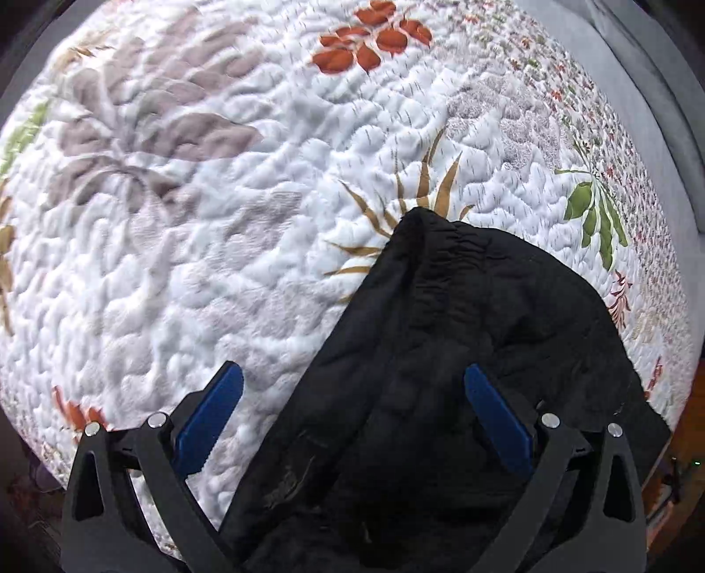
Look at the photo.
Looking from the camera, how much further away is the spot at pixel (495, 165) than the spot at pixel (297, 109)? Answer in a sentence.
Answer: The front-to-back separation from the spot at pixel (297, 109) back to the spot at pixel (495, 165) is 3.8 cm.
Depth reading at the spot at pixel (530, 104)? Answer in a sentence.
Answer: The camera's distance to the spot at pixel (530, 104) comes out to 21.8 cm.
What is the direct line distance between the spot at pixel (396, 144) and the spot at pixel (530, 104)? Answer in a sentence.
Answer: Measured point to point, the spot at pixel (396, 144) and the spot at pixel (530, 104) are 21.1 cm apart.
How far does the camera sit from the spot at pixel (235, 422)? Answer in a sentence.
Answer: The spot at pixel (235, 422) is at a depth of 18.5 cm.
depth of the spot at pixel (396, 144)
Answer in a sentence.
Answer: The camera is separated from the spot at pixel (396, 144) by 20.0 cm.
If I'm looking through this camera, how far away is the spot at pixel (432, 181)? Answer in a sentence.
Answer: The depth of the spot at pixel (432, 181) is 20.9 cm.
